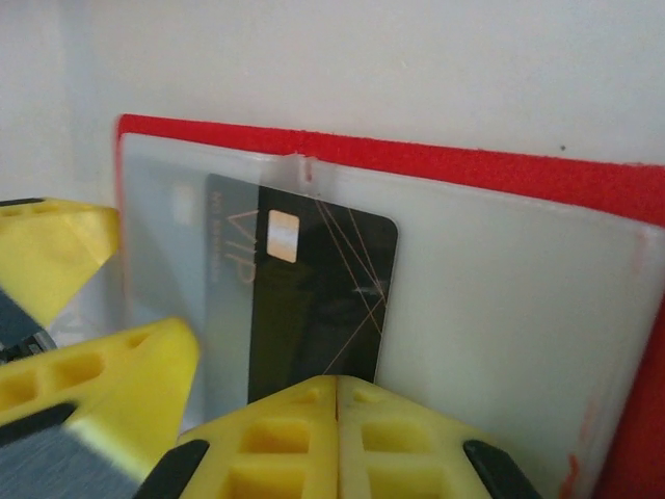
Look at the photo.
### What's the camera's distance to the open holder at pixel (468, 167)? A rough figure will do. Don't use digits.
Three inches.

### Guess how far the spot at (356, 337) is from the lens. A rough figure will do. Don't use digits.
Four inches.

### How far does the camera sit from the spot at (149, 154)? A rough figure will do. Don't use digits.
Six inches.

